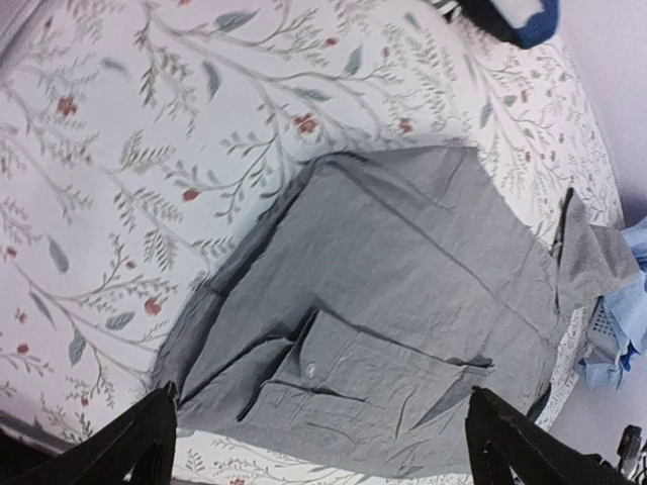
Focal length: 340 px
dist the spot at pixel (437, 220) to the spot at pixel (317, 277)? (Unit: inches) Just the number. 4.9
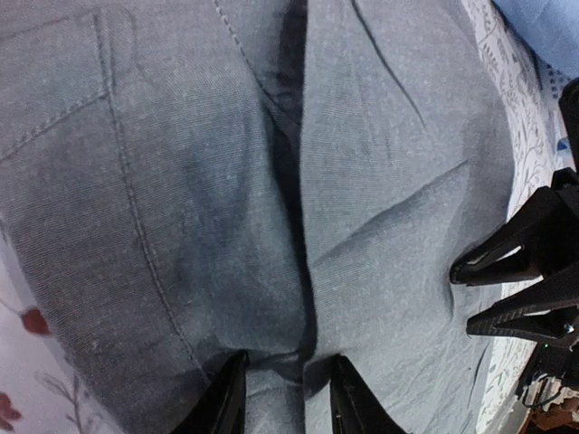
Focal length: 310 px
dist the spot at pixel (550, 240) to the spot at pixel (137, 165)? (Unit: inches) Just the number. 8.0
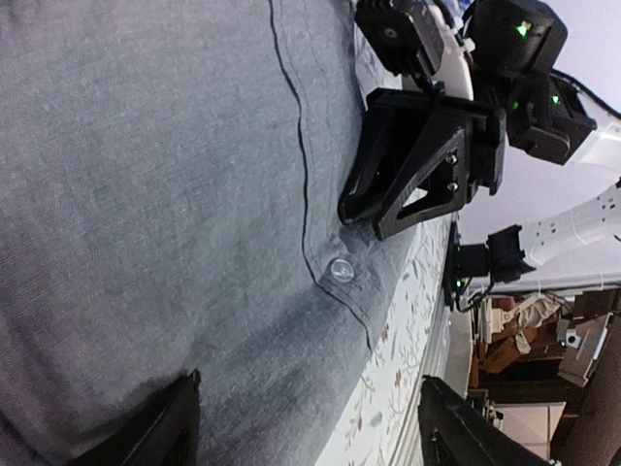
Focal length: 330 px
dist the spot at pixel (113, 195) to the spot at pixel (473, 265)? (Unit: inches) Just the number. 22.4
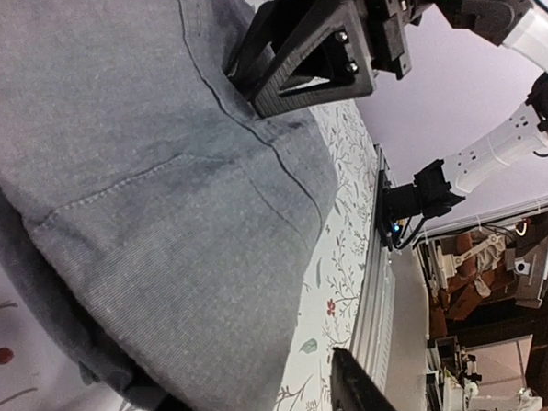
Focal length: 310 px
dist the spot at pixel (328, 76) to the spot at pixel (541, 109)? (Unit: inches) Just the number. 14.6
